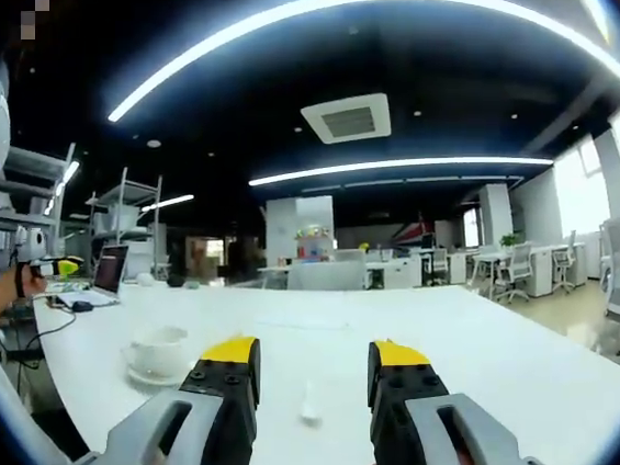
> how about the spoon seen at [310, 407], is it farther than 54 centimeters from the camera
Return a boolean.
false
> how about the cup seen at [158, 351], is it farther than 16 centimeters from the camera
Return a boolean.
true
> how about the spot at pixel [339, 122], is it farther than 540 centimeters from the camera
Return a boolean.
false
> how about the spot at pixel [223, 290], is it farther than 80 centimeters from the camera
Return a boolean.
true
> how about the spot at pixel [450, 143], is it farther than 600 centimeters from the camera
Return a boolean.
false
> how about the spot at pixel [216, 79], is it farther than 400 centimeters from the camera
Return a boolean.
false
